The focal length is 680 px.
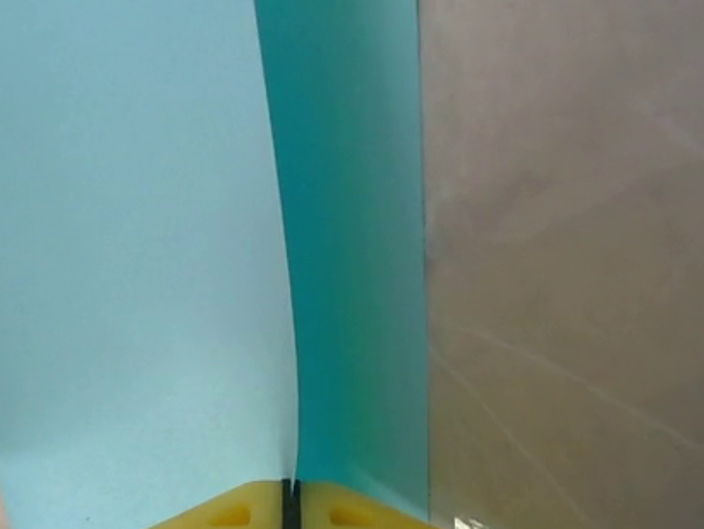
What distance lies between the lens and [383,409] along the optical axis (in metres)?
0.09

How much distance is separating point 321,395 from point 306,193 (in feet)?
0.10

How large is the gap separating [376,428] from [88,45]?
6.6 cm

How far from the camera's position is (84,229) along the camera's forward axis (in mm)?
99

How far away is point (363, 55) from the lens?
0.242 feet

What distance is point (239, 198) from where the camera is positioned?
88 millimetres

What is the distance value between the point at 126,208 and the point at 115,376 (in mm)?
30

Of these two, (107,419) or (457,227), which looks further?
(107,419)

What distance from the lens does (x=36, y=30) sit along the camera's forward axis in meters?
0.09

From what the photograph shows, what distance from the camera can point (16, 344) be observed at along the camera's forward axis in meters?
0.12

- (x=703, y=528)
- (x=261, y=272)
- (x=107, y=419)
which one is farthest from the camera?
(x=107, y=419)

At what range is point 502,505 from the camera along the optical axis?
8.6 centimetres

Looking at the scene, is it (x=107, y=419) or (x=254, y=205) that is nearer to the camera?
(x=254, y=205)

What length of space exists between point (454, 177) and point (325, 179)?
18 millimetres

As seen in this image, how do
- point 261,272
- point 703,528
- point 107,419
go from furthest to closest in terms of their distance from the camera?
point 107,419 → point 261,272 → point 703,528

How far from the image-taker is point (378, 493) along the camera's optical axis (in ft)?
0.33

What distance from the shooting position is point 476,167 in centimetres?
7.1

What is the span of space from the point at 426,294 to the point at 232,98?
0.03 metres

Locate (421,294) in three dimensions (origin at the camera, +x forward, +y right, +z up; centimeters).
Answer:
(8.1, 0.8, -0.4)

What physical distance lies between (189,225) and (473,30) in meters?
0.05

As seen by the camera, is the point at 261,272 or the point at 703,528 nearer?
the point at 703,528

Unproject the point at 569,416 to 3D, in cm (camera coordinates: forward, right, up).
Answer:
(7.5, 2.3, -1.6)

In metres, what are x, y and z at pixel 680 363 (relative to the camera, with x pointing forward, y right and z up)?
(0.065, 0.030, -0.009)
